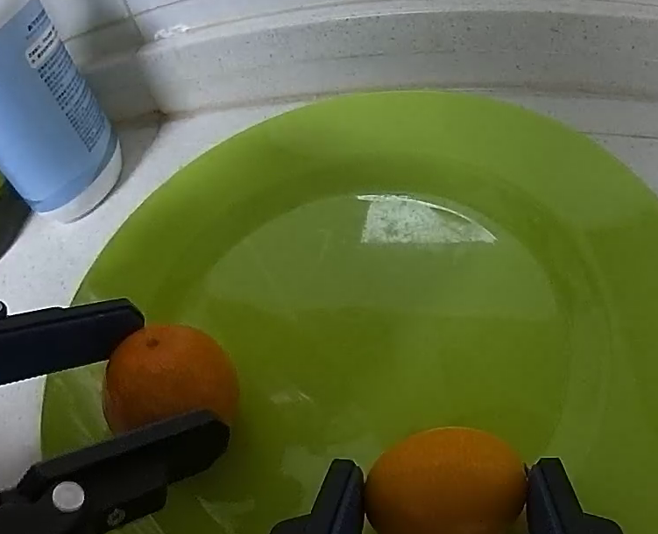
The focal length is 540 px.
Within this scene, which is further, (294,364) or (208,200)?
(208,200)

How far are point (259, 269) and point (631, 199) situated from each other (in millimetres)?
131

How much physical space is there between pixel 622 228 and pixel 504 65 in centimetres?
10.9

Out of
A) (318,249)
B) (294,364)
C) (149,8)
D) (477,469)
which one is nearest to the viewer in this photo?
(477,469)

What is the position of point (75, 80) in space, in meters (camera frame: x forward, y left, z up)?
(0.232, 0.126, 0.091)

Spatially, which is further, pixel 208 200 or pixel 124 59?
pixel 124 59

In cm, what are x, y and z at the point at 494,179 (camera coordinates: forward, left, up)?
(18.4, -5.8, 3.2)

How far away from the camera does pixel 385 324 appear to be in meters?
0.169

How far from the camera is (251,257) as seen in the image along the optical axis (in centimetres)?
20.1

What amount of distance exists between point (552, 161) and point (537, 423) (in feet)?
0.305

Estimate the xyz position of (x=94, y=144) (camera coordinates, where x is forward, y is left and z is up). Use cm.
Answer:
(24.7, 11.8, 6.2)

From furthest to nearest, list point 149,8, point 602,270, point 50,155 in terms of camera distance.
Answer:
1. point 149,8
2. point 50,155
3. point 602,270

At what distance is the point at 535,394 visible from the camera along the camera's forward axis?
0.456 ft

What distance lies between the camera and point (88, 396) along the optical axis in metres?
0.172

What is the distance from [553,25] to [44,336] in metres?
0.221

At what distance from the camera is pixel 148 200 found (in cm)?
21.8

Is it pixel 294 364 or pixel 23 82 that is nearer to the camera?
pixel 294 364

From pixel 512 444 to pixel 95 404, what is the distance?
137 mm

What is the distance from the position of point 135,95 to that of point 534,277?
244 mm

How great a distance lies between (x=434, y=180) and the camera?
196mm

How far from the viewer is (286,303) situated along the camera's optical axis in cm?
18.5

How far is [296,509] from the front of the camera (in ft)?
0.461

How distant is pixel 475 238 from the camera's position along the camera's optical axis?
0.178 meters
